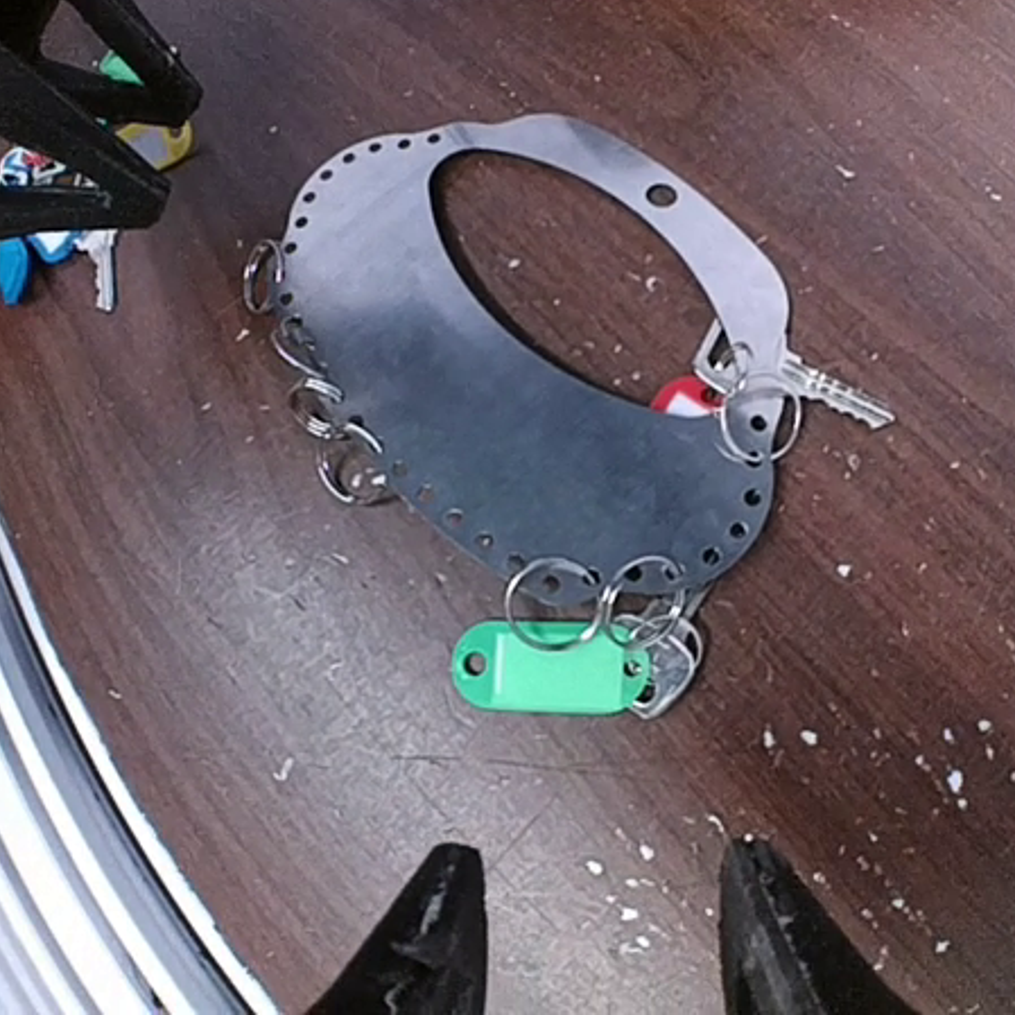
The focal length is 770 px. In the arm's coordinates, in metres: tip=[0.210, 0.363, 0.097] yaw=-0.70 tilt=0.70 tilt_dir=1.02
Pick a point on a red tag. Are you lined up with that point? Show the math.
Red tag: at (686, 394)
Spot straight below the gripper: (643, 790)
Gap right in the image: about 0.014 m
Gap up in the image: about 0.098 m
Image right, in the arm's axes = (cos(yaw), sin(yaw)) = (cos(-0.70), sin(-0.70)) = (0.765, -0.644)
Image up, in the arm's axes = (-sin(yaw), cos(yaw)) = (0.644, 0.765)
Move = gap right * image right + gap up * image up = 0.014 * (0.765, -0.644) + 0.098 * (0.644, 0.765) = (0.074, 0.066) m
Target = tip + move = (0.210, 0.363) + (0.074, 0.066) = (0.284, 0.429) m
Length of the move = sqrt(0.074^2 + 0.066^2) = 0.099 m
Lined up (within 0.02 m)? 0.099 >= 0.02, so no
